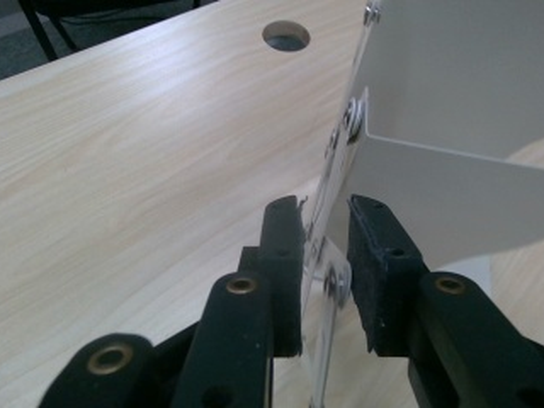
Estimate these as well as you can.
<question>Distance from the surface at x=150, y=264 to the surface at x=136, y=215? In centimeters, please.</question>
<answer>I get 4.0 centimeters.</answer>
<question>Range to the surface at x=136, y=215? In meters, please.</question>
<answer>I'd estimate 0.271 meters.</answer>
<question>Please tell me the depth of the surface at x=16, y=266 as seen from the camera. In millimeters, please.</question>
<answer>248 millimeters, roughly.</answer>
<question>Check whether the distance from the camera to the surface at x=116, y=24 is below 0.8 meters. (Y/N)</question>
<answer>N.</answer>
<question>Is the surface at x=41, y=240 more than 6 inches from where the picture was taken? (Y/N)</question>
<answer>Y.</answer>
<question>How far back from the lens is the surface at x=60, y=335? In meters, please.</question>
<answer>Roughly 0.229 meters.</answer>
